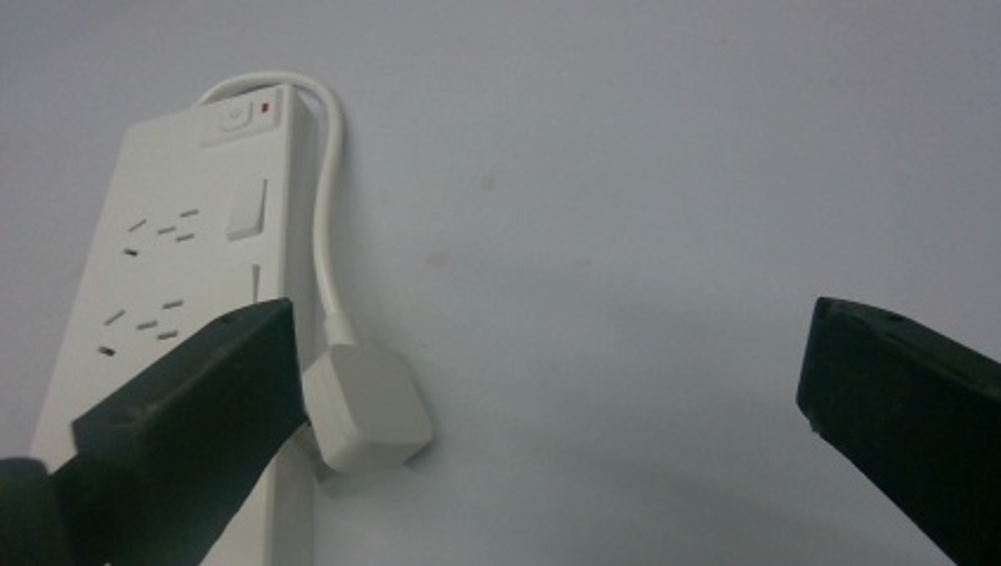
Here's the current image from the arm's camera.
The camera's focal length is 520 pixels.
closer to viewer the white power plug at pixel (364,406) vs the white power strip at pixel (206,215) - the white power plug
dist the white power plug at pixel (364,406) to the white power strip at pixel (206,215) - 4.7 inches
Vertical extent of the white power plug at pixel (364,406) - 1.4 inches
